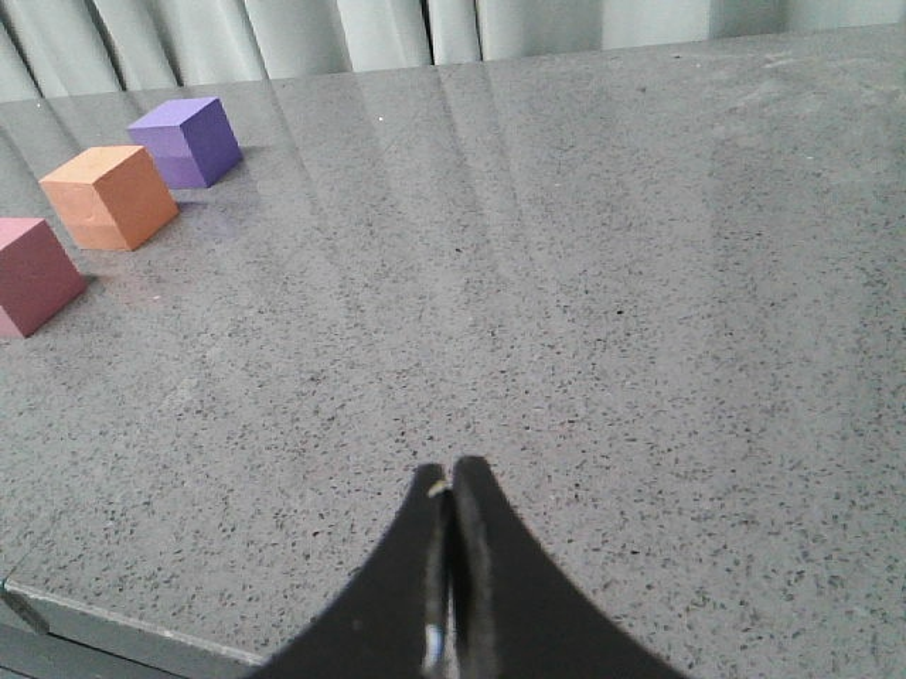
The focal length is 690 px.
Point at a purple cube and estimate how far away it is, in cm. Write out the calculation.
Position in the image: (187, 133)
Opposite edges: (164, 102), (216, 179)
Size in the image = √((216 - 164)² + (179 - 102)²) = 93 px
True size ≈ 9.0 cm
Depth = focal length × true size / size in the image = 690 × 9.0 / 93 = 66.8 cm
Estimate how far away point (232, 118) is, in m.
0.80
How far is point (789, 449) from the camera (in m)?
0.27
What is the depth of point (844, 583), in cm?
22.6
